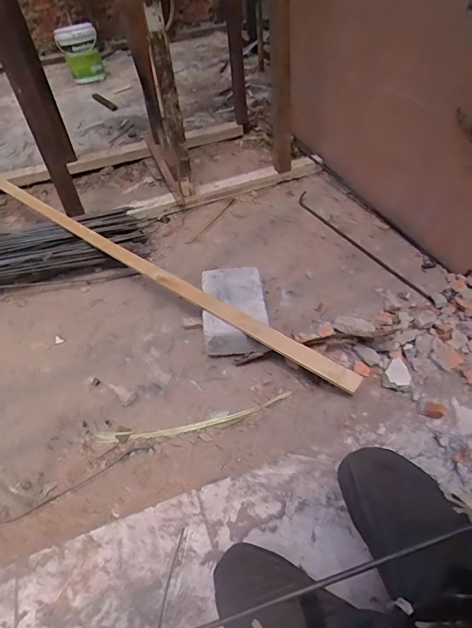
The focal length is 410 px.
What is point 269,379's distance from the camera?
1.16m

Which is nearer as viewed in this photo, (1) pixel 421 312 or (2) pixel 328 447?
(2) pixel 328 447

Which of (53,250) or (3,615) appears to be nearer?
(3,615)

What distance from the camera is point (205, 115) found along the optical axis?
2.61 meters

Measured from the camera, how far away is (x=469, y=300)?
3.946 feet

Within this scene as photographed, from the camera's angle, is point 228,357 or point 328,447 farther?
point 228,357

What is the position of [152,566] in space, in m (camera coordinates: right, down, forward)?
(-0.169, 0.514, 0.827)

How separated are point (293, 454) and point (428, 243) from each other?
106.9 cm

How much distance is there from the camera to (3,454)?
111.6 cm

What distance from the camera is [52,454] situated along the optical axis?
3.603 ft

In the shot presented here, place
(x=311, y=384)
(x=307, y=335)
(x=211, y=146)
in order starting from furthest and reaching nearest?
(x=211, y=146)
(x=307, y=335)
(x=311, y=384)

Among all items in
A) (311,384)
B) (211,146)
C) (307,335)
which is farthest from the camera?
(211,146)

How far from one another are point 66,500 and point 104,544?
17.6 centimetres

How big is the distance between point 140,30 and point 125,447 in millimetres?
1595

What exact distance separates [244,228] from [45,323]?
868mm

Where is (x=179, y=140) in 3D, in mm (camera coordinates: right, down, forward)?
(-234, -715, 1668)

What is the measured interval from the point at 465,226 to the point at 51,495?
156.4 cm

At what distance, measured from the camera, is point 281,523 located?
858 millimetres

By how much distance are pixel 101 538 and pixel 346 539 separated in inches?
20.35

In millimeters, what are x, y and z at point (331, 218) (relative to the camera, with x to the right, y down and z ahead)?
(403, -403, 1709)

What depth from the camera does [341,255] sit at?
5.034 feet

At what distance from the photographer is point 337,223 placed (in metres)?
1.67

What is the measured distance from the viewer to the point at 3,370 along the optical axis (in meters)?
1.34
